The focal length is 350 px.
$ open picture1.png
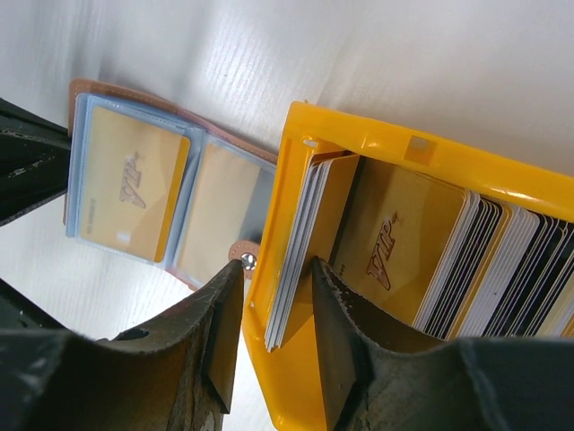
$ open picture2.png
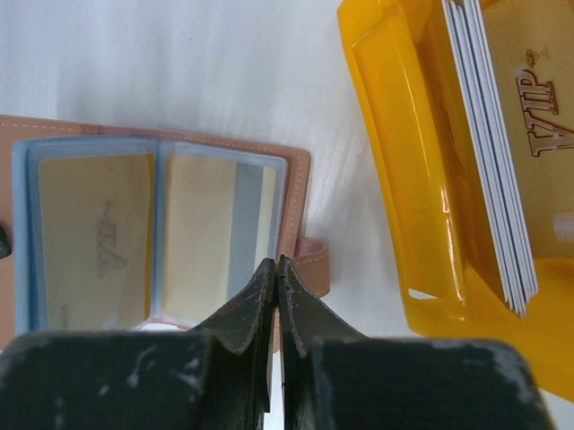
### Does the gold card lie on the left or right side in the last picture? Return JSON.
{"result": "right"}

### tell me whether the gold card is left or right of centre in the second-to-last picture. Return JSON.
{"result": "left"}

